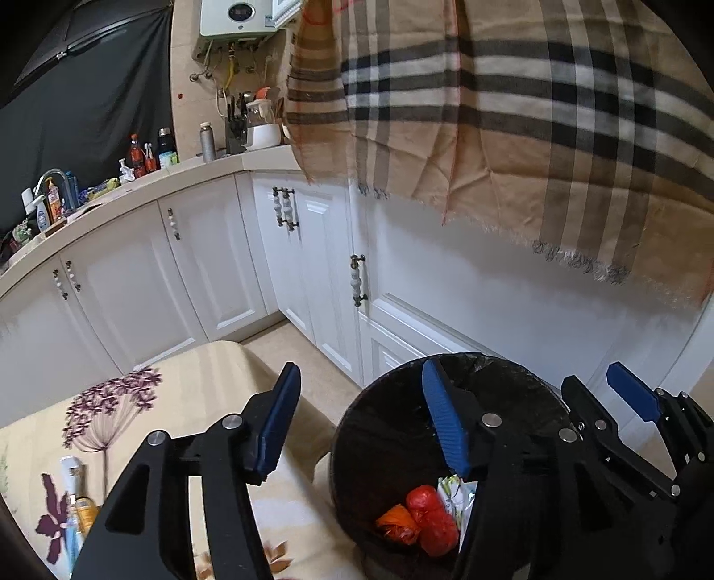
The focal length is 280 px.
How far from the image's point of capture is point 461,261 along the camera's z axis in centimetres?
36.1

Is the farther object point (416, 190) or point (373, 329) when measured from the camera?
point (373, 329)

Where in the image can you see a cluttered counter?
(103, 188)

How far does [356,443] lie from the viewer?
263 mm

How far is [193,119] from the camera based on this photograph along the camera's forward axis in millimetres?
962

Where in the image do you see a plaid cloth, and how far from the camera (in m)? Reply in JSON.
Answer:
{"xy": [513, 112], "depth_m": 0.172}

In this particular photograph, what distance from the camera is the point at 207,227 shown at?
835 millimetres

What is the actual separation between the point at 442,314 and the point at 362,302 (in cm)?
22.0

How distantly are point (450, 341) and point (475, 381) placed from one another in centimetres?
12.6

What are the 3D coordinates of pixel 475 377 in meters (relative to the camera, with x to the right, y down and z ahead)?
(0.147, 0.100, 0.319)

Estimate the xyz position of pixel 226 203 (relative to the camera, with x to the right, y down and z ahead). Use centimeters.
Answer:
(-47.6, -33.9, 84.4)

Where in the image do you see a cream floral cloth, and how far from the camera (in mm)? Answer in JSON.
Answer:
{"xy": [156, 402], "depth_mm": 191}

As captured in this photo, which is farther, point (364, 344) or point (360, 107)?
point (364, 344)

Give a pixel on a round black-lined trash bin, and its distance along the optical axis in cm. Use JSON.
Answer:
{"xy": [357, 428], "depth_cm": 27.1}

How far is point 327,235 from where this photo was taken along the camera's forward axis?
0.609 m

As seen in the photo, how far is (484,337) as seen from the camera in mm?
377

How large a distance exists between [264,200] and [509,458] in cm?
92.2

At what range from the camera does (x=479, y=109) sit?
19.6 cm

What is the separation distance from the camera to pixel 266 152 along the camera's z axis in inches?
24.95

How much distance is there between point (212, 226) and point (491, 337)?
92.0 centimetres

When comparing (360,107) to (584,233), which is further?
(360,107)
